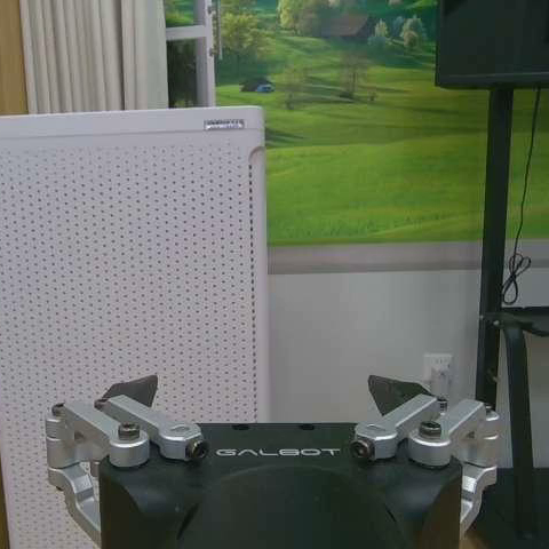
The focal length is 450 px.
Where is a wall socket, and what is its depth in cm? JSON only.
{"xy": [438, 363], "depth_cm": 136.5}
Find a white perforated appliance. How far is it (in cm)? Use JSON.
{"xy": [120, 220], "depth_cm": 83.8}
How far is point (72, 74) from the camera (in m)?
1.156
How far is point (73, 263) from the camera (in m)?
0.855
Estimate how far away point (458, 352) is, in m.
1.367
